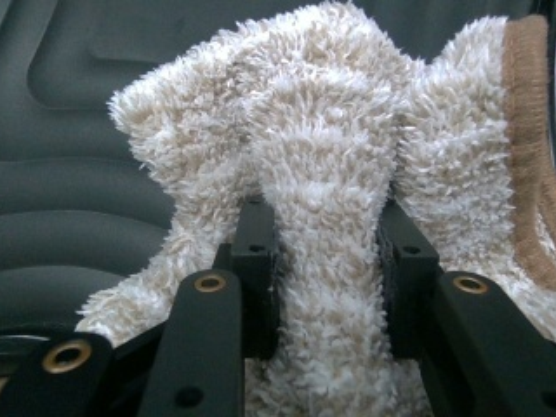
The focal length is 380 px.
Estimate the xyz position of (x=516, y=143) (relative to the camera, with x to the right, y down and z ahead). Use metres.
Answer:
(0.063, -0.017, 0.099)

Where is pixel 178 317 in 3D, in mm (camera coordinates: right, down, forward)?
(-17, 18, 63)

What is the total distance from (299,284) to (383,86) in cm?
5.7

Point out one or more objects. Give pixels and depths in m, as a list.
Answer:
- fluffy beige cloth [329,157]: 0.094 m

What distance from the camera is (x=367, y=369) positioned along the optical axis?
0.08m

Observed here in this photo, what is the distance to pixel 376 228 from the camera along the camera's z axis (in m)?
0.09

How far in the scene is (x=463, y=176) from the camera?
0.329ft

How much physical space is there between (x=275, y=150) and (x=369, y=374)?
57 millimetres

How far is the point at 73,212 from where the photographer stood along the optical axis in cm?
13.8

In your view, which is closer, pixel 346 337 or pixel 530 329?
pixel 530 329

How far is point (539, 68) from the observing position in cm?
9.7

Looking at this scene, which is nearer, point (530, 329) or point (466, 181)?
point (530, 329)

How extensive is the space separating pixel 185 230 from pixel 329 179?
0.151 feet

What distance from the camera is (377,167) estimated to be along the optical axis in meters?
0.10

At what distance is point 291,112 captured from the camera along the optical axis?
0.10 metres

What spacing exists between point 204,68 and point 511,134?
0.287 feet

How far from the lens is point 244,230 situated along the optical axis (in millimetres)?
87
